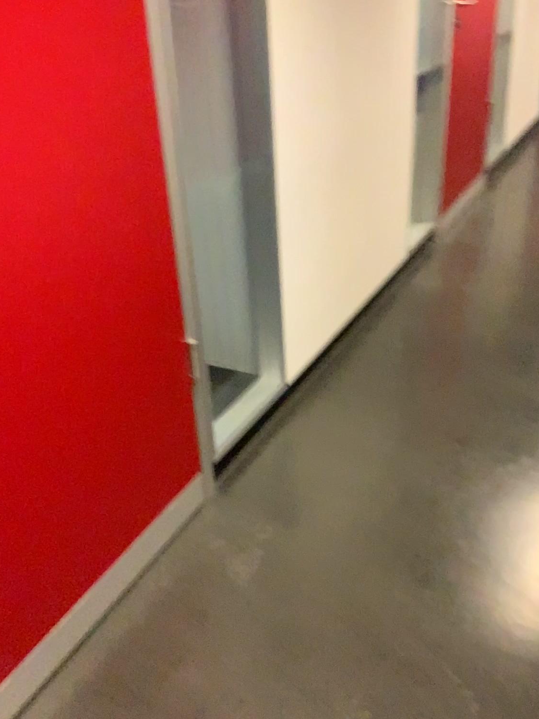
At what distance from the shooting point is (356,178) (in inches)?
107

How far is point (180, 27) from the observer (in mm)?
2165

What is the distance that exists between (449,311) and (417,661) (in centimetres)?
180

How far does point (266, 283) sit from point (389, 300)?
102 cm

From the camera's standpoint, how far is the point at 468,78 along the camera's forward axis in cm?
401

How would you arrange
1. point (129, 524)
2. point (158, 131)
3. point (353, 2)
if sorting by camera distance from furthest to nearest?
1. point (353, 2)
2. point (129, 524)
3. point (158, 131)

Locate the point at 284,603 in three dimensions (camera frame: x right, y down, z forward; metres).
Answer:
(0.04, 0.57, 1.77)

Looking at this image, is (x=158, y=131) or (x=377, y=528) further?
(x=377, y=528)

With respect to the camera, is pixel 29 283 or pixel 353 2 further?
pixel 353 2

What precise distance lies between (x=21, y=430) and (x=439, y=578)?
1.02 metres

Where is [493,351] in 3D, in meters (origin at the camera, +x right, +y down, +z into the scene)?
(0.82, -0.03, 2.81)

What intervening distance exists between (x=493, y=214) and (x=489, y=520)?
274cm

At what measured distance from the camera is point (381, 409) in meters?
2.50

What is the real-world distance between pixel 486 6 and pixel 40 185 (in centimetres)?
328

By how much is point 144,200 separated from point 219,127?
719 mm

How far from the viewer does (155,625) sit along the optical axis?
5.70 feet

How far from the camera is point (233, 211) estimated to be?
2356 mm

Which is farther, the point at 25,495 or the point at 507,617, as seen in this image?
the point at 507,617

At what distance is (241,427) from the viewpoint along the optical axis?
2.30 metres

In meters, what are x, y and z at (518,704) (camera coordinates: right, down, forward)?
(0.49, 0.68, 1.49)

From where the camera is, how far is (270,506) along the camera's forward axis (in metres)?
2.09

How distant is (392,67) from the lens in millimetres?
2869

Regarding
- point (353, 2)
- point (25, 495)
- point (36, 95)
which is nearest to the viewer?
point (36, 95)
